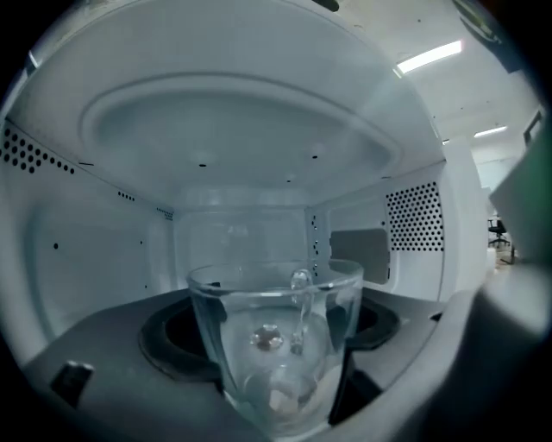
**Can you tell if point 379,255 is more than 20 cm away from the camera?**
Nope.

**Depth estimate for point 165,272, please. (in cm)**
About 17.6 cm from the camera.

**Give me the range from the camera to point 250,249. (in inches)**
Looks like 10.2 in.

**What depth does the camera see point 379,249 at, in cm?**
Roughly 13.6 cm from the viewpoint.

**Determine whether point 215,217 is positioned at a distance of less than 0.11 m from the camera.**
Nope.

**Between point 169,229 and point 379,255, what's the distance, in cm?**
They're about 33.1 cm apart.

